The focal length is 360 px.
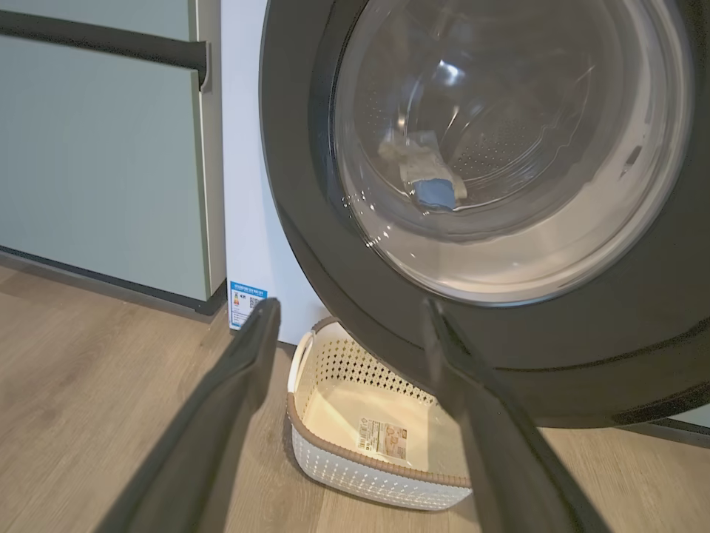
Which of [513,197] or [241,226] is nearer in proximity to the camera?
[513,197]

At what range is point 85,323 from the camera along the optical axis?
2.258 ft

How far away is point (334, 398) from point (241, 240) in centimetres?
31.1

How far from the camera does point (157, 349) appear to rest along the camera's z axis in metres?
0.668

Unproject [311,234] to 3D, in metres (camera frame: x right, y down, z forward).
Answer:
(-0.053, -0.039, 0.452)

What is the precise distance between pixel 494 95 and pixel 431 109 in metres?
0.069

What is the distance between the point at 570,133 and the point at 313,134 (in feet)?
0.927

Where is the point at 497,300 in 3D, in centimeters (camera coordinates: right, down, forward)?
(13.0, 3.1, 33.2)

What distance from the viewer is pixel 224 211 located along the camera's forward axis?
0.555 metres

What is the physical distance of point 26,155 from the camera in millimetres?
528

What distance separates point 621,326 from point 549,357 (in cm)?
5.9

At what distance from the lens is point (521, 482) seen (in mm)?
59

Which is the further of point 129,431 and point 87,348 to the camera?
point 87,348

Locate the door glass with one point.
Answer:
(427, 181)

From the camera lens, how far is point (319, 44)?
0.353 meters

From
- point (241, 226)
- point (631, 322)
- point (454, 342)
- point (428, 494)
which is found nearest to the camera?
point (454, 342)

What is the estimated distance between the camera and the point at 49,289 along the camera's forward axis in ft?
2.424

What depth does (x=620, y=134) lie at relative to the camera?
14.90 inches
